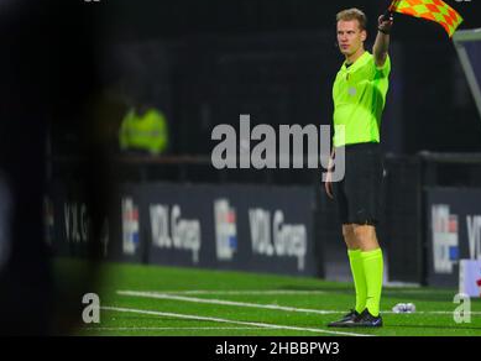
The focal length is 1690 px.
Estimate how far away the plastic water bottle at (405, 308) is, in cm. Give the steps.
Endpoints: (392, 308), (415, 307)
Actual size ≈ 17.6 cm
Size in the image = √((415 - 392)² + (308 - 307)²) = 23 px
Distance from the camera = focal length · actual size / size in the image = 1690 · 17.6 / 23 = 1293.2 cm
